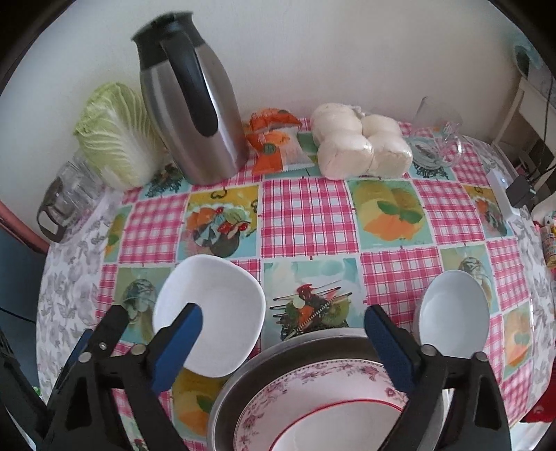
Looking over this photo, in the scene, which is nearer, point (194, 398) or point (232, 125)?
point (194, 398)

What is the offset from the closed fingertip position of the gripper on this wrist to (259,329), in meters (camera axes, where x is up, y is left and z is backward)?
(-0.035, 0.020, -0.040)

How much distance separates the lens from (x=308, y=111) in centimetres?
39.8

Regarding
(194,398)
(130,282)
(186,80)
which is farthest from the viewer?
(130,282)

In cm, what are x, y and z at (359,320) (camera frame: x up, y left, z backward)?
(-8.6, -8.9, -22.2)

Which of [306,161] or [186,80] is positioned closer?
[186,80]

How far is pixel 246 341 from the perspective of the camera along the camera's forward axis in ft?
0.56

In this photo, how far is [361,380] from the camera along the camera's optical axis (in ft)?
0.53

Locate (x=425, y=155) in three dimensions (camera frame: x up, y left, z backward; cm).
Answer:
(16.1, -25.7, -29.5)

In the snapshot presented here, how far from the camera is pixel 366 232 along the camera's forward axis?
10.39 inches

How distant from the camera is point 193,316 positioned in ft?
0.33

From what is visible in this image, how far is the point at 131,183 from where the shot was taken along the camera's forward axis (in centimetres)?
30.5

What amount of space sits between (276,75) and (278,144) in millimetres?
184

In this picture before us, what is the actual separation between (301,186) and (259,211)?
0.235 ft

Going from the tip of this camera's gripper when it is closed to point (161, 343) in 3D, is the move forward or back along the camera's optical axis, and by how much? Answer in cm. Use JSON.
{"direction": "back", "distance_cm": 5.5}

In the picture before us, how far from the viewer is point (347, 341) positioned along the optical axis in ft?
0.54

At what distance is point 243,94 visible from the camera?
35.1 cm

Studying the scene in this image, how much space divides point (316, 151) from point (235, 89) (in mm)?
219

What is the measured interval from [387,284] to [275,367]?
0.16m

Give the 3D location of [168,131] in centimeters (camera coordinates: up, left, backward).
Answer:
(15.5, 15.5, -23.2)

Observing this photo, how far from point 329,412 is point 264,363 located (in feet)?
0.23

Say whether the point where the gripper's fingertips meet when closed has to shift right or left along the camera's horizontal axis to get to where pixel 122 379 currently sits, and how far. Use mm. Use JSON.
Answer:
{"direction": "left", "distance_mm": 60}

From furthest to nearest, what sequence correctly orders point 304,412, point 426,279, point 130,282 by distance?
point 130,282, point 426,279, point 304,412

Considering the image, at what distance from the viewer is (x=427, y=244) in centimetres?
24.9

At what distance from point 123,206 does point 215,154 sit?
228 millimetres

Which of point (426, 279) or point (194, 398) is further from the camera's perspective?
point (426, 279)

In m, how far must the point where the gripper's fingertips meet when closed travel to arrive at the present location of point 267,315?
0.12
